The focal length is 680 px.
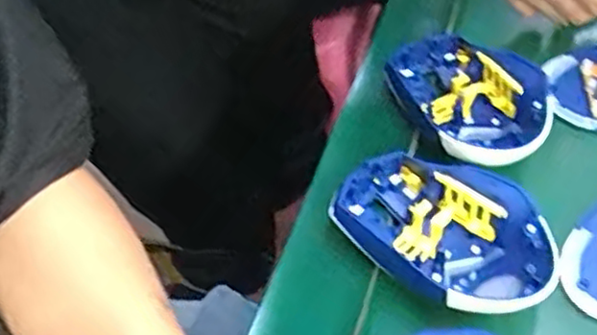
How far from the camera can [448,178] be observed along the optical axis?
351 mm

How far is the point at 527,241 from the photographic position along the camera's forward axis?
327mm

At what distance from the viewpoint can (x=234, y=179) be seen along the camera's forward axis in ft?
2.684

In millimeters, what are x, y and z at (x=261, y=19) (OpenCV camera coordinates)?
(-34, -157, 736)

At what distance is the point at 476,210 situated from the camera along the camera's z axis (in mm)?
346

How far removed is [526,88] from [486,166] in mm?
53

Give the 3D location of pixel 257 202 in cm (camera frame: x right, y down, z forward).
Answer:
(-4.2, 4.0, 81.9)

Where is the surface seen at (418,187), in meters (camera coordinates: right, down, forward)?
(0.068, 0.011, 0.372)

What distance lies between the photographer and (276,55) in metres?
0.753

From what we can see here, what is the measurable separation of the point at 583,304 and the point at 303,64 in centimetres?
48.2

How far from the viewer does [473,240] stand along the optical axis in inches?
13.83

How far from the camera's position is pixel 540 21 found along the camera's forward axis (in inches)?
18.09

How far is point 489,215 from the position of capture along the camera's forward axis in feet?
1.124

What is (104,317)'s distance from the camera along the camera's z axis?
0.996 feet
